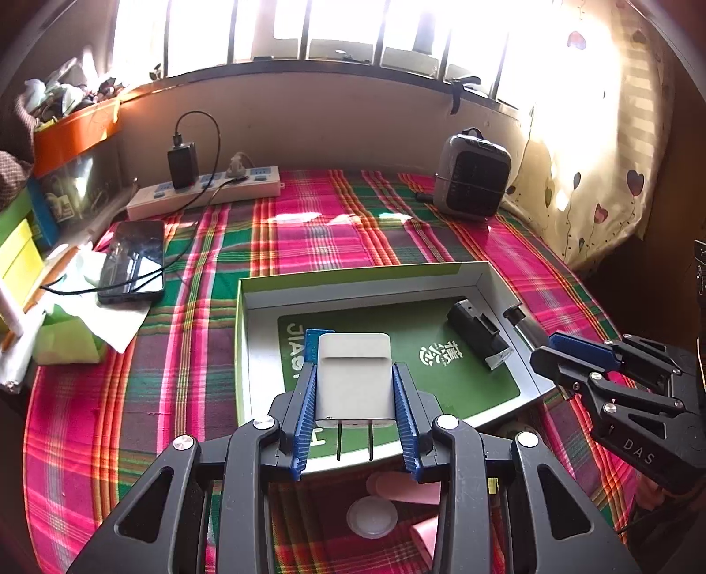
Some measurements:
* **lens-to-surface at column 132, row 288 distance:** 20 cm
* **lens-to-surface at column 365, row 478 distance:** 14 cm
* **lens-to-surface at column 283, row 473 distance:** 7 cm
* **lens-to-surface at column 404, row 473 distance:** 13 cm
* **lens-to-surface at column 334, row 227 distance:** 33 cm
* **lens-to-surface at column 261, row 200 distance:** 37 cm
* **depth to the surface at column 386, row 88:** 41 cm
